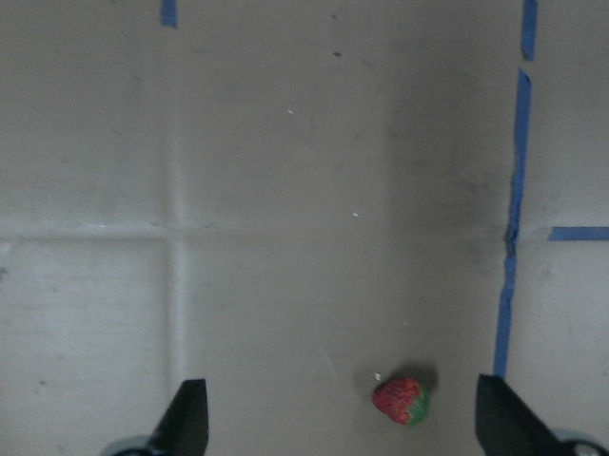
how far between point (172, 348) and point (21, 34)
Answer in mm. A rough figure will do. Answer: about 228 mm
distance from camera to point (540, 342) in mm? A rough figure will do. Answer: about 327 mm
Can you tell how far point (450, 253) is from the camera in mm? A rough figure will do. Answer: about 314 mm
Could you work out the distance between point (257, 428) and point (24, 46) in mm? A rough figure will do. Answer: about 305 mm
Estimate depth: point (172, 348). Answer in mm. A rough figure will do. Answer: about 312 mm
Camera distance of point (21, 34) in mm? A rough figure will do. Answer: about 277 mm
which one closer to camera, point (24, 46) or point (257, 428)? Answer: point (24, 46)
